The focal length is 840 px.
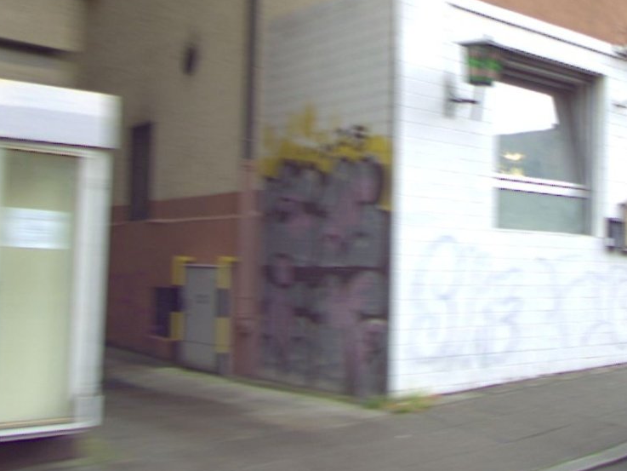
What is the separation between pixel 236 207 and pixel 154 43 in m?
2.91

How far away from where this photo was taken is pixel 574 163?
9.28 m

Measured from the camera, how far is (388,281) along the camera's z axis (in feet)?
23.5

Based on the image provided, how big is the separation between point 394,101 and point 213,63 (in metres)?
3.16

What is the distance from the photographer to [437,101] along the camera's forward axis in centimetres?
744

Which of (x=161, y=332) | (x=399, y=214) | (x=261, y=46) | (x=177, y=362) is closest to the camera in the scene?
(x=399, y=214)

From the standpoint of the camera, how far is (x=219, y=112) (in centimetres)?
951

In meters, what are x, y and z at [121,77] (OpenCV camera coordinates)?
(-2.59, -2.07, 11.62)

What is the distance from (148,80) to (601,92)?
5.60 metres

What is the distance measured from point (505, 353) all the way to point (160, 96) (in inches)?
212

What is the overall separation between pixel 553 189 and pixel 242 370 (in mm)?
3731

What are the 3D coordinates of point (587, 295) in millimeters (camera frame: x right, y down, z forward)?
(2887, 613, 8746)

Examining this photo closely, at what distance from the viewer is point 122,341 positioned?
11.2 m

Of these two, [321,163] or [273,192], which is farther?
[273,192]

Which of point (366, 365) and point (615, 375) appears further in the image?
point (615, 375)

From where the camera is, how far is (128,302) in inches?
437

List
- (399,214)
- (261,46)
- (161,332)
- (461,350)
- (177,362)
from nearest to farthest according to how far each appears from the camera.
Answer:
(399,214), (461,350), (261,46), (177,362), (161,332)

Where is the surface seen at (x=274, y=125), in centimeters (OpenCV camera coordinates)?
(-39, -107, 859)

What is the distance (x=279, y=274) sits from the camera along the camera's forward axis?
839 cm

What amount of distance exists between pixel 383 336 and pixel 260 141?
2704 mm

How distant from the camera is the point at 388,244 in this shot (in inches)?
282

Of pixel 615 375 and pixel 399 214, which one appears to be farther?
pixel 615 375

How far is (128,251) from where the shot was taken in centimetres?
1116
